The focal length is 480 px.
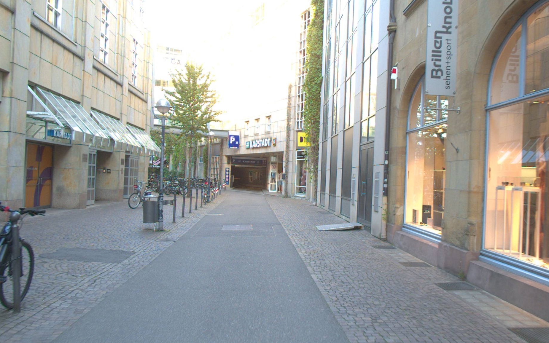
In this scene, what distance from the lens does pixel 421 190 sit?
36.7 feet

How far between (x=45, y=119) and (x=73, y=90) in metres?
2.59

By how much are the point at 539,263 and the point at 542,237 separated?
509mm

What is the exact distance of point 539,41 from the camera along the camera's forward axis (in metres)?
6.83

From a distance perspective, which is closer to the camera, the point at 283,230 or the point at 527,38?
the point at 527,38

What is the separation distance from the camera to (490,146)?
23.4 ft

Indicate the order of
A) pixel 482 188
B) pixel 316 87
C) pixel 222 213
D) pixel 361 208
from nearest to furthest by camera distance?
pixel 482 188, pixel 361 208, pixel 222 213, pixel 316 87

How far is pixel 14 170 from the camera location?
13.3 m

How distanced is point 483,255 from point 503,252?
54 cm

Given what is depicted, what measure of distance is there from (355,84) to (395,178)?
17.4ft

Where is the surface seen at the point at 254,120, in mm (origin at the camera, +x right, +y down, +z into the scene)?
(-1696, -4218, 41239)

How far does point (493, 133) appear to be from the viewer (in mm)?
7240

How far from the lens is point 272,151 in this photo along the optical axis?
37.4 metres

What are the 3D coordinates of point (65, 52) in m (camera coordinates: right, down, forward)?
(-7.24, -3.96, 16.74)

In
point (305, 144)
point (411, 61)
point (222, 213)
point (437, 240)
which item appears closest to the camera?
point (437, 240)

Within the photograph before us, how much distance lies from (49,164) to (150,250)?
9.74m

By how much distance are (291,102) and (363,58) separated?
65.4 feet

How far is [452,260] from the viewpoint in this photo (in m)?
7.78

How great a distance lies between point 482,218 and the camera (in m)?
7.20

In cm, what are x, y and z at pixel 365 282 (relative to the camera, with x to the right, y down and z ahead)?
(134, 154, 700)

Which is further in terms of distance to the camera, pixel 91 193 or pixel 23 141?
pixel 91 193

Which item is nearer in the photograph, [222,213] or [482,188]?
[482,188]

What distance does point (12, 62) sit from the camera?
43.0 ft
